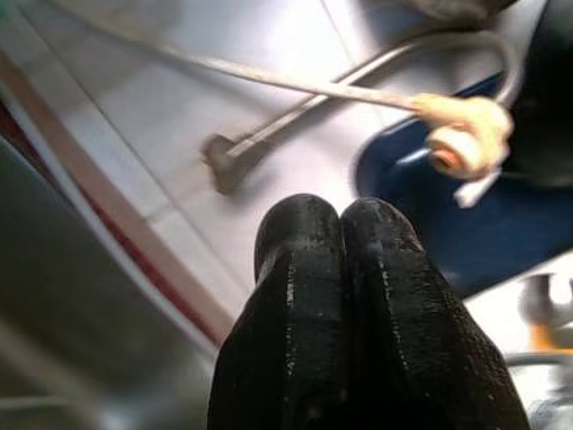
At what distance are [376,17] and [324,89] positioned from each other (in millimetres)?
123

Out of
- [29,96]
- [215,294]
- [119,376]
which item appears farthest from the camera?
[215,294]

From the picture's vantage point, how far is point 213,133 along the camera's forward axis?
1.736 ft

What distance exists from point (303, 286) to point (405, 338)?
14mm

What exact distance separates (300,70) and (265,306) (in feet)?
1.555

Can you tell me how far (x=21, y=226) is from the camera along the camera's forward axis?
43.2 cm

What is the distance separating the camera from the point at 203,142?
532mm

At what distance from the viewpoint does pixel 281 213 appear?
0.298 feet

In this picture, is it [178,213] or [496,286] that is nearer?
[178,213]

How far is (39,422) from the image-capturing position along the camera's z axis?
1.589 ft

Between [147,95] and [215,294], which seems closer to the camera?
[147,95]

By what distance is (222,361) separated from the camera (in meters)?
0.066

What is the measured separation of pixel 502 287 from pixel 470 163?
0.369 meters

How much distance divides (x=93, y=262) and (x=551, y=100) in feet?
1.379

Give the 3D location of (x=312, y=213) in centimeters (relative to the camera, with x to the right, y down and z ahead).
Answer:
(0.4, 0.0, 8.7)

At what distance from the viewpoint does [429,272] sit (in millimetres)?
71

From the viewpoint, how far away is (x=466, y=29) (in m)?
0.463

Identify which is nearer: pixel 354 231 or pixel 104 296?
pixel 354 231

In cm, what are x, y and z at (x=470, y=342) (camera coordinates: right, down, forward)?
(2.2, 1.5, 6.3)

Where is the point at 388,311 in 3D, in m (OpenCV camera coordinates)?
(0.013, 0.012, 0.064)

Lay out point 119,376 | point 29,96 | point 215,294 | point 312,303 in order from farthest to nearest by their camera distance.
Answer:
point 215,294
point 119,376
point 29,96
point 312,303

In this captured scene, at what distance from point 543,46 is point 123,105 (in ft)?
1.234

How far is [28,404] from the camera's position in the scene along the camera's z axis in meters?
0.481
